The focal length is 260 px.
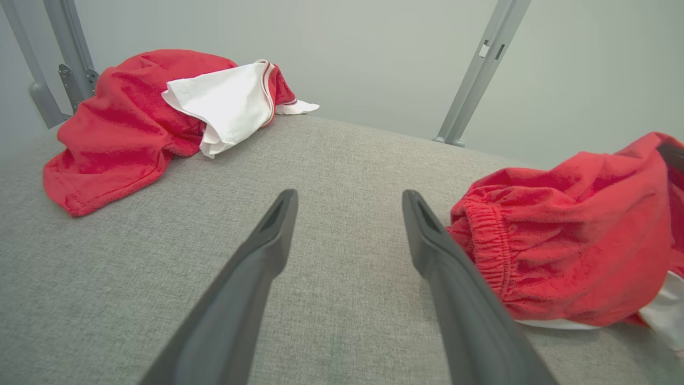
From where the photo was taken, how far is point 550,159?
78.6 centimetres

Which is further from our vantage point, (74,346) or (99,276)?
(99,276)

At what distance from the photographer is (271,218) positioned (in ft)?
0.294

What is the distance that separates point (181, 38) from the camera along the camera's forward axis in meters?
0.627

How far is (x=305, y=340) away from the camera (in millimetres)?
159

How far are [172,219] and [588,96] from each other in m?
0.944

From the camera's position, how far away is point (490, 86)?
67.1cm

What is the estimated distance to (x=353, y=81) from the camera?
0.673 metres

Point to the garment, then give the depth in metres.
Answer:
(561, 235), 0.139 metres

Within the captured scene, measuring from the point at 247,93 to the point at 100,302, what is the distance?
0.732 feet

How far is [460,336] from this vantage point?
5.9 cm

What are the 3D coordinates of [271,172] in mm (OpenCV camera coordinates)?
(-72, -11, 268)

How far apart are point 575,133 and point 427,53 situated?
50.6cm

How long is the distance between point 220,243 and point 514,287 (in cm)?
19.7

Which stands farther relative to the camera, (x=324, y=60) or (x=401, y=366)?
(x=324, y=60)

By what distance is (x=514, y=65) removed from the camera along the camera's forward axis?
63.6cm

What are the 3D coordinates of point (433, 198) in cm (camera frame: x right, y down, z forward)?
(9.9, 1.6, 28.4)

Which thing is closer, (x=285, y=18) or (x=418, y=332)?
(x=418, y=332)
